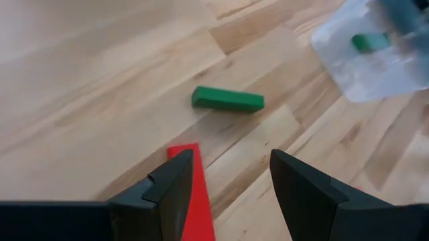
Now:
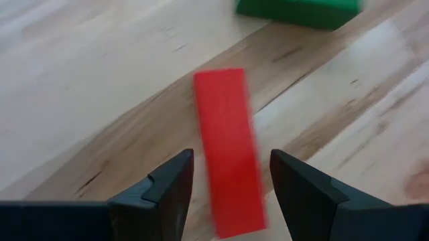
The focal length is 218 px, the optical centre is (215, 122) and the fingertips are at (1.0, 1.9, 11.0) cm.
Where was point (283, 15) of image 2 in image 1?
[220, 108]
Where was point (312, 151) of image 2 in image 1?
[240, 192]
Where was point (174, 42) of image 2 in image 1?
[154, 126]
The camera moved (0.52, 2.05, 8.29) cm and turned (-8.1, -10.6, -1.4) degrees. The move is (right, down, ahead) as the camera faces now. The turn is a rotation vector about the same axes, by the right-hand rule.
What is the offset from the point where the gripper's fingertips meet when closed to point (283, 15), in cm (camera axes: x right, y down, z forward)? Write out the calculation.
Same point in image 1: (220, 108)
Lens distortion: small
Corrected for the turn = (220, 108) rotated by (8.1, 10.6, 1.4) degrees = (262, 76)
Disparity in y = 76 - 15 = 61 px
Pixels from centre = 76 - 122 = -46 px
Depth = (focal length · move down - pixels from centre · move ahead) / disparity = (218 · 2.05 - (-46) · 8.29) / 61 = (446.9 - (-381.34)) / 61 = 828.24 / 61 = 13.6 cm
Right of the camera = (x - centre x) · depth / focal length = (283 - 215) · 13.6 / 218 = 4.2 cm
Down from the camera = (y - centre y) · depth / focal length = (15 - 122) · 13.6 / 218 = -6.7 cm
Offset = (right, down, depth) - fingertips = (4.2, -6.7, 13.6) - (1.0, 1.9, 11.0) = (3.2, -8.6, 2.6) cm
Between the fingers? no
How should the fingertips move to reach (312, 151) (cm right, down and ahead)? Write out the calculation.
Same point in image 1: (240, 192)
Lens distortion: small
Corrected for the turn = (240, 192) rotated by (8.1, 10.6, 1.4) degrees = (279, 162)
Disparity in x = 279 - 312 = -33 px
Pixels from centre = 279 - 215 = 64 px
Depth = (focal length · move right - pixels from centre · move ahead) / disparity = (218 · 0.52 - 64 · 8.29) / (-33) = (113.36 - 530.56) / (-33) = -417.2 / (-33) = 12.6 cm
Right of the camera = (x - centre x) · depth / focal length = (312 - 215) · 12.6 / 218 = 5.6 cm
Down from the camera = (y - centre y) · depth / focal length = (151 - 122) · 12.6 / 218 = 1.7 cm
Offset = (right, down, depth) - fingertips = (5.6, 1.7, 12.6) - (1.0, 1.9, 11.0) = (4.6, -0.2, 1.6) cm
Between the fingers? no
